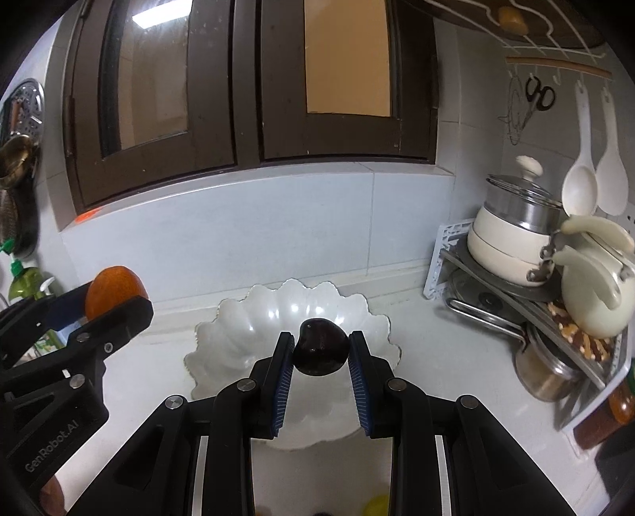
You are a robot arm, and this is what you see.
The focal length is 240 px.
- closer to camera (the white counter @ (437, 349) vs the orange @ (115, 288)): the orange
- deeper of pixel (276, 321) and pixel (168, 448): pixel (276, 321)
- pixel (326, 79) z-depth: 0.33 m
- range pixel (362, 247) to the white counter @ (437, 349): 0.23 m
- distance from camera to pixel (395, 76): 0.35 m
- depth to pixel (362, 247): 0.44 m
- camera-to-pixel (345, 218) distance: 0.40 m
